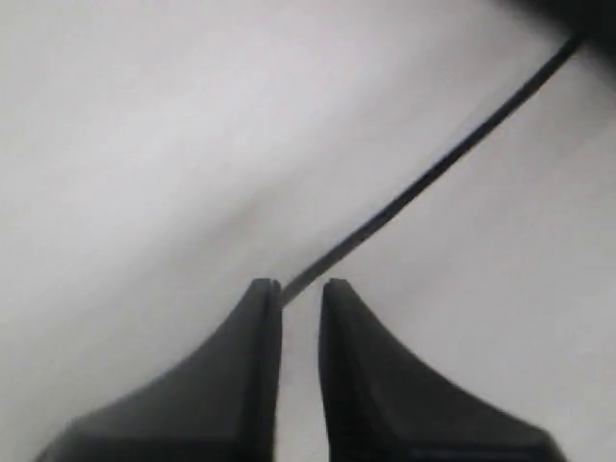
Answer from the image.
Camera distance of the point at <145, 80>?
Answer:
I'd say 25.7 cm.
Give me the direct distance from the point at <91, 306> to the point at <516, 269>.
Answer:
The distance is about 24.3 cm.
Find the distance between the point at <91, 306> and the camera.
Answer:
It's about 25.4 cm away.
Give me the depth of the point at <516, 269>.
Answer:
28.6 cm, roughly.
